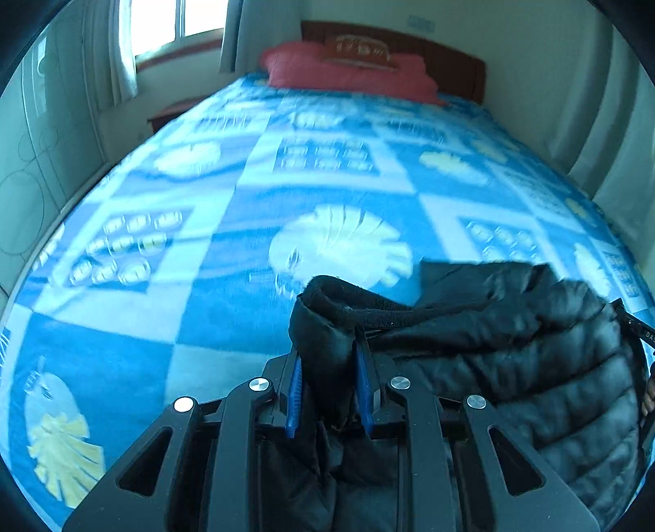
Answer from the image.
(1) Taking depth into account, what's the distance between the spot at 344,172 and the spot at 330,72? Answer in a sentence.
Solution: The distance from the spot at 344,172 to the spot at 330,72 is 0.832 meters.
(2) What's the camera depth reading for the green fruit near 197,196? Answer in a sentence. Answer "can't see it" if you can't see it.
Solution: can't see it
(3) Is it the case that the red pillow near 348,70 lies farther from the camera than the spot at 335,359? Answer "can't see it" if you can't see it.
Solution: yes
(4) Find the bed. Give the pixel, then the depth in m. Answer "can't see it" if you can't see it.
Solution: 336,172, 0.331 meters
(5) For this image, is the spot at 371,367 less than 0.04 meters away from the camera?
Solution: no
